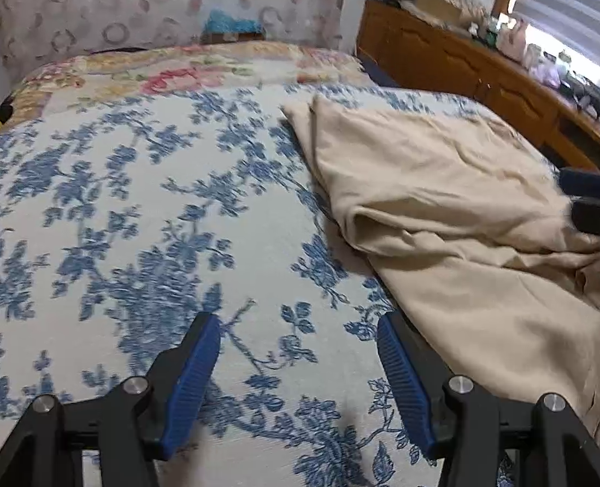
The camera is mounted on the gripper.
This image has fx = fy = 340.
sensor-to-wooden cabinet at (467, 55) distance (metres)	1.293
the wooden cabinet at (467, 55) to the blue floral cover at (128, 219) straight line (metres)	1.687
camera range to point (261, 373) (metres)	0.149
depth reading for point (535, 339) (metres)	0.157
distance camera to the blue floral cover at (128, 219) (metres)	0.197
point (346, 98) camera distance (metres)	0.364
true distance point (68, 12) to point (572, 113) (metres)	2.486
